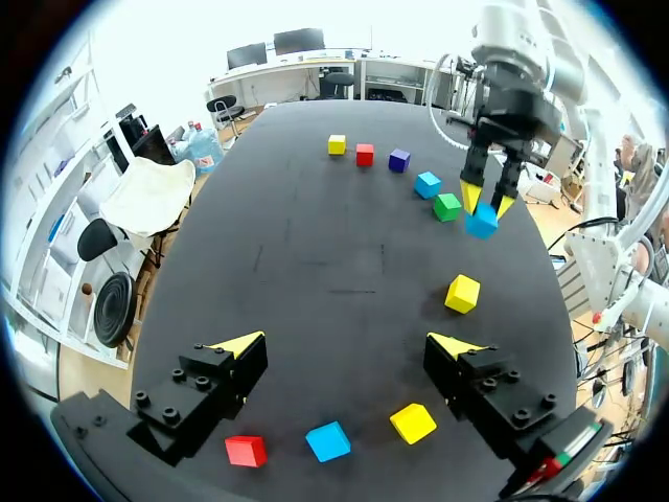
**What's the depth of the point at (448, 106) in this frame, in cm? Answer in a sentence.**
The range from the camera to the point at (448, 106) is 206.6 cm.

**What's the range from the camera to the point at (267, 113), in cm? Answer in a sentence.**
The depth of the point at (267, 113) is 57.3 cm.

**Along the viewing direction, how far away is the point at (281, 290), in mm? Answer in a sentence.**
The point at (281, 290) lies at roughly 255 mm from the camera.

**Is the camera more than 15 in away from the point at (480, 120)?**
No.

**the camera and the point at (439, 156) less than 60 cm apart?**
Yes.

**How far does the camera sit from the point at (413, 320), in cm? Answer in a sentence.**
Seen from the camera, the point at (413, 320) lies at a depth of 23.4 cm.

